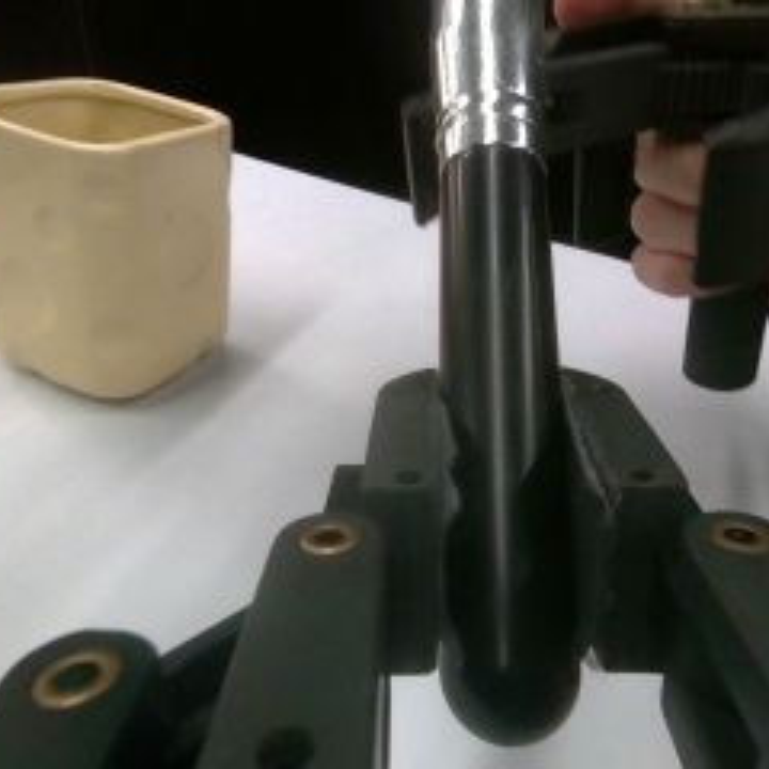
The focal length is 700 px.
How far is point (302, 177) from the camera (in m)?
0.57
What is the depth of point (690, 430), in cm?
34.8
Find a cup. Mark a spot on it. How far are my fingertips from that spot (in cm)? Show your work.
Where the fingertips would meet: pixel (489, 431), depth ≈ 11.4 cm
Cup: pixel (94, 232), depth ≈ 24.3 cm
Forward = object depth - fingertip depth = 24.3 - 11.4 = 12.9 cm
Right of the fingertips ≈ -12.8 cm
Down from the fingertips ≈ -6.1 cm
Distance = √(forward² + right² + down²) = √(12.9² + (-12.8)² + (-6.1)²) = 19.2 cm
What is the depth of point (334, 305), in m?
0.39
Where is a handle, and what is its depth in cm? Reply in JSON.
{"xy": [495, 398], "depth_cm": 8.7}
